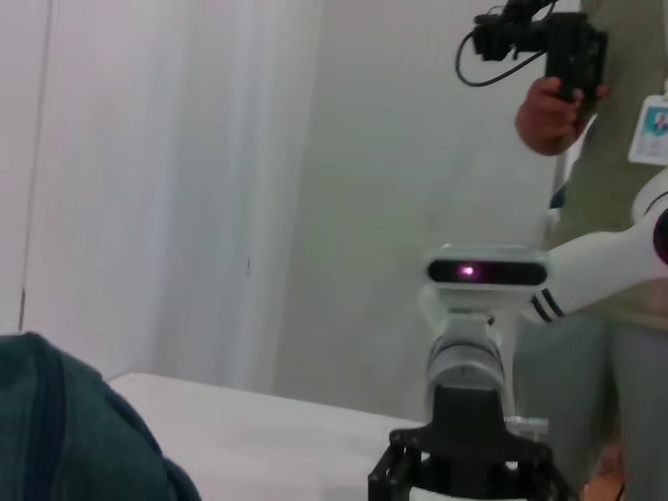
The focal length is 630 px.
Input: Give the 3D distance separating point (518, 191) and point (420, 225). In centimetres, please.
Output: 28.4 centimeters.
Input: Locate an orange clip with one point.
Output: Not in frame.
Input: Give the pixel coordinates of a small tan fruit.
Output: No small tan fruit visible.
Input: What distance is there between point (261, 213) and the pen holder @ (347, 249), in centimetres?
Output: Not found.
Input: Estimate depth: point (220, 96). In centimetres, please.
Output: 108.2 centimeters.
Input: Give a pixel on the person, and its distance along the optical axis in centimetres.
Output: (616, 208), 96.7 centimeters
